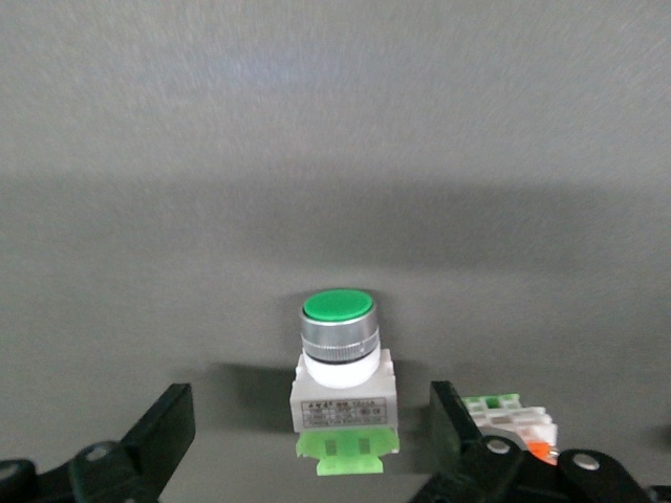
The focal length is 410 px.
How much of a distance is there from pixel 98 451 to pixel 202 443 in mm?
82

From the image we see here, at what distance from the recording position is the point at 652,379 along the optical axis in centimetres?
16.3

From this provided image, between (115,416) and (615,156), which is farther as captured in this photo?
(115,416)

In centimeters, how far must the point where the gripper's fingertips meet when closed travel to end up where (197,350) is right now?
5.3

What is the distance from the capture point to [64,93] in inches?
5.41

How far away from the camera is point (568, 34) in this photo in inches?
5.03

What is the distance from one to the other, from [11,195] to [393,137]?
0.463 feet

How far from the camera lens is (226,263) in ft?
0.505

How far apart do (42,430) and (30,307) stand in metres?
0.060

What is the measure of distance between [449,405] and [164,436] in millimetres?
91

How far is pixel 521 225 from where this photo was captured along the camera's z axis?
0.480 ft

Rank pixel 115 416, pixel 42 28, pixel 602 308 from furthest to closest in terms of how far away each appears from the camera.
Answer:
pixel 115 416, pixel 602 308, pixel 42 28

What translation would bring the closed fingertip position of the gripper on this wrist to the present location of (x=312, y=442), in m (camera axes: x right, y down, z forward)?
(0.001, 0.003, -0.023)

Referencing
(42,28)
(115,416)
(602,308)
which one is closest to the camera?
(42,28)

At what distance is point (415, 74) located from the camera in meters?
0.133

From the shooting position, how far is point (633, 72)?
0.429 feet

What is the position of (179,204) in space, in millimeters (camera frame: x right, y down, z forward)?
(-58, -19, 148)

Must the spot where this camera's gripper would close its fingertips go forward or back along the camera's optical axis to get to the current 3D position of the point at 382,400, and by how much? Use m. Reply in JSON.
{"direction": "back", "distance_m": 0.027}

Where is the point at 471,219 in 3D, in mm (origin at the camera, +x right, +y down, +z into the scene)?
(48, -13, 146)

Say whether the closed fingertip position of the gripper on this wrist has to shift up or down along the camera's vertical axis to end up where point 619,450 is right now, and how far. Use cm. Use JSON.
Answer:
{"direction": "down", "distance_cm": 2.2}

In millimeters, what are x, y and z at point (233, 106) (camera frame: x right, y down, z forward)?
(-36, -51, 137)

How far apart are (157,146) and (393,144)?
0.270 feet

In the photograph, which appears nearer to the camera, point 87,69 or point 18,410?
point 87,69

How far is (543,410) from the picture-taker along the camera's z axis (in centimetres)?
15.7

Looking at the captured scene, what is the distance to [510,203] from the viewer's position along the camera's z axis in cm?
14.4

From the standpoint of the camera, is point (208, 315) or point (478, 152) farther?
point (208, 315)

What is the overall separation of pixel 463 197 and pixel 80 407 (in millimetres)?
182
